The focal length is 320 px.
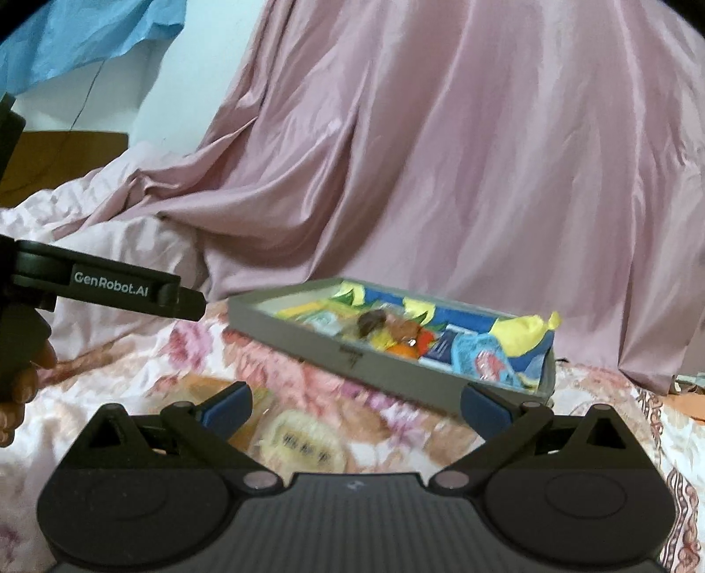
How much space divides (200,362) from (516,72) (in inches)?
26.11

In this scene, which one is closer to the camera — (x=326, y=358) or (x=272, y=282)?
(x=326, y=358)

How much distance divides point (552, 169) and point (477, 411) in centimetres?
48.6

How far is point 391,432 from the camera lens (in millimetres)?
273

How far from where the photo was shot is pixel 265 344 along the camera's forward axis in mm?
352

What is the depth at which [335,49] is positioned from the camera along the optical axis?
51.7 cm

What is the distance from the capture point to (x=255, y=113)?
1.726 feet

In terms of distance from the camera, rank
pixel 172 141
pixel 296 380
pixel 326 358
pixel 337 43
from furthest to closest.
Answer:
pixel 172 141
pixel 337 43
pixel 296 380
pixel 326 358

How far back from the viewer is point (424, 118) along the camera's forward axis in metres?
0.550

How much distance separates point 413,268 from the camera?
58.4 centimetres

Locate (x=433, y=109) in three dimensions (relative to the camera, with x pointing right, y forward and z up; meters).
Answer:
(0.150, 0.543, 0.384)

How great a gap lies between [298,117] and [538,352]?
56.9 centimetres

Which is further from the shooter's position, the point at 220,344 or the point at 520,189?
the point at 520,189

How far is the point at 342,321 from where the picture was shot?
1.098 feet

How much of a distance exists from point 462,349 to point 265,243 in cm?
37.6

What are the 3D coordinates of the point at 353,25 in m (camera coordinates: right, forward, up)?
(-0.007, 0.493, 0.584)

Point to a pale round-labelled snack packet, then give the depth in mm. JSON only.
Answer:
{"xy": [304, 441], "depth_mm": 240}

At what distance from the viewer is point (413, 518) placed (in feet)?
0.148
